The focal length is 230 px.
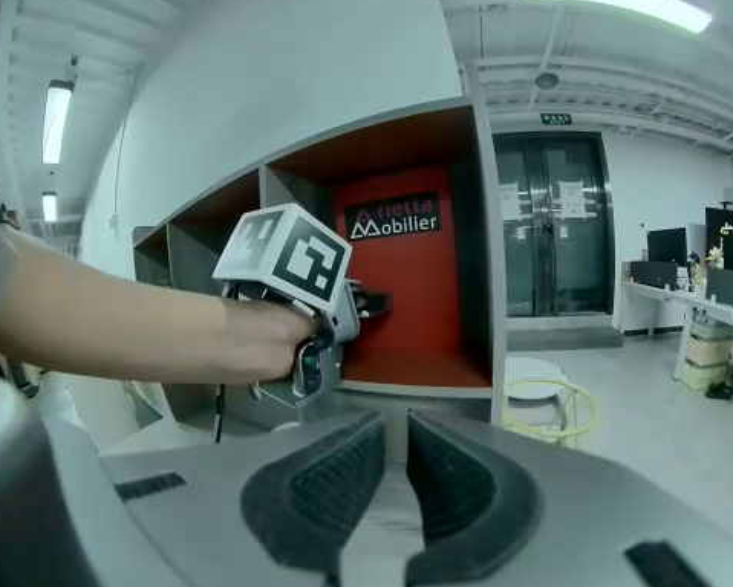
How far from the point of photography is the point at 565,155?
2075 millimetres

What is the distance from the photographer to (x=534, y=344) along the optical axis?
2280 millimetres

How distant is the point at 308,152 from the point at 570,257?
10.993 feet

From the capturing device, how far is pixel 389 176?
29.7 cm

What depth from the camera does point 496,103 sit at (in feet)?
6.45

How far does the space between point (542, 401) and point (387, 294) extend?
1236 millimetres

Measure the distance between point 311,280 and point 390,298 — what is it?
15.3 centimetres

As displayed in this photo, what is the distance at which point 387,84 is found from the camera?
32.0cm

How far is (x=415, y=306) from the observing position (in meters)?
0.31

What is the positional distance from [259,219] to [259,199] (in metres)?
0.26

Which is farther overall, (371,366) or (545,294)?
(545,294)

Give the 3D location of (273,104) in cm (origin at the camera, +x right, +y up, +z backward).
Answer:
(-21.7, 41.4, -42.0)

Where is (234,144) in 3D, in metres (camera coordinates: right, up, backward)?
(-0.326, 0.357, -0.478)

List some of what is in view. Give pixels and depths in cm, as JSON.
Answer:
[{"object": "round white stool", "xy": [547, 395], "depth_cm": 87.3}]

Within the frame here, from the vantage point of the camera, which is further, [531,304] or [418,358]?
[531,304]

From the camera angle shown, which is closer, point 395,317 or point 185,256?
point 395,317

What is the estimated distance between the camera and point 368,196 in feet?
1.02

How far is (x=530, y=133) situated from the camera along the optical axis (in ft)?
7.19
